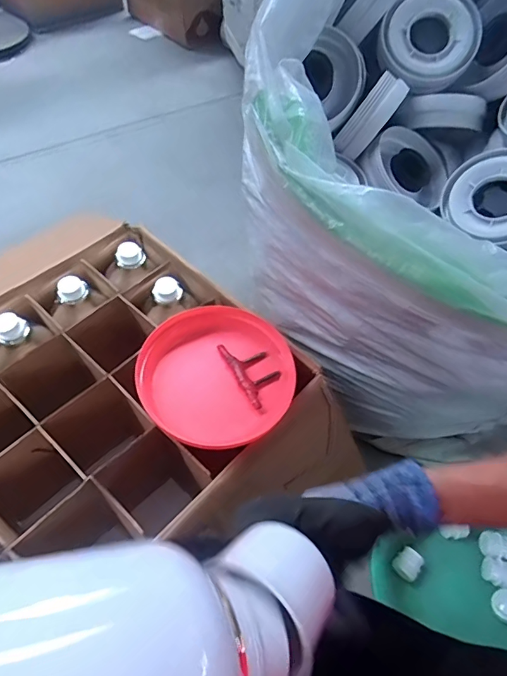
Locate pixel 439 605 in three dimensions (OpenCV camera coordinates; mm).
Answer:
(313, 452, 757)

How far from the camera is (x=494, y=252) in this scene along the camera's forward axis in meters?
0.412

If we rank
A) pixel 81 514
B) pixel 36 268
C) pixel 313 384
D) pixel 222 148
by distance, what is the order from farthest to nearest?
pixel 222 148 > pixel 36 268 > pixel 313 384 > pixel 81 514

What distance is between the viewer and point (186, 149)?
1.161 m

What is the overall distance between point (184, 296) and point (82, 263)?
200mm

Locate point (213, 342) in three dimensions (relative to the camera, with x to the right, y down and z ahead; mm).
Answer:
(-65, 8, 726)

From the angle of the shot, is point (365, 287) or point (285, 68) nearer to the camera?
point (285, 68)

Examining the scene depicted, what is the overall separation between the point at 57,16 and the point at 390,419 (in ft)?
6.922

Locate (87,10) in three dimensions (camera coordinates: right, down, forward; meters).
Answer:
(-0.702, -1.386, 1.897)

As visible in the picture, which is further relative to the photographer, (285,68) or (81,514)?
(81,514)

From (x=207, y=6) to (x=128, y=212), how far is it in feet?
3.199

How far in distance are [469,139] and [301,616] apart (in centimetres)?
64.2

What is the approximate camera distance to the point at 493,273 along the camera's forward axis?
0.410 m

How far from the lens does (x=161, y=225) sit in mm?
1306

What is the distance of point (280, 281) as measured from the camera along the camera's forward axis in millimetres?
700

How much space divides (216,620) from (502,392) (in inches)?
21.18

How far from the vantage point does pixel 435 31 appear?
24.44 inches

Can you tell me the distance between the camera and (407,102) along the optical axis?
619 mm

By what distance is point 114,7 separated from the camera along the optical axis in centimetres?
194.9

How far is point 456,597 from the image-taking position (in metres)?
0.759

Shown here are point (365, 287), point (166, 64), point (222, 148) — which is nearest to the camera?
point (365, 287)

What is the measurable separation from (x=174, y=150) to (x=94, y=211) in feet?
1.029

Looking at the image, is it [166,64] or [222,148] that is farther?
[166,64]
